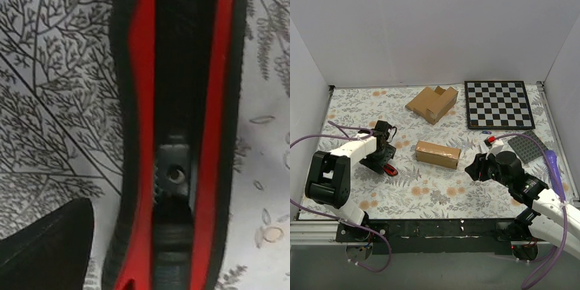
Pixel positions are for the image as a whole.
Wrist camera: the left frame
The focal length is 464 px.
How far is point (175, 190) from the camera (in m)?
0.135
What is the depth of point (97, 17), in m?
0.121
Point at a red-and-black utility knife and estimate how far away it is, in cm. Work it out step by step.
Position in the image: (177, 106)
Edge pixels: (121, 99), (238, 103)
Size in pixels = √((238 - 121)² + (103 - 99)²) = 117 px
Real size ≈ 3.0 cm
Depth = focal length · real size / size in pixels = 464 · 3.0 / 117 = 11.9 cm
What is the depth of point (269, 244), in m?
0.174
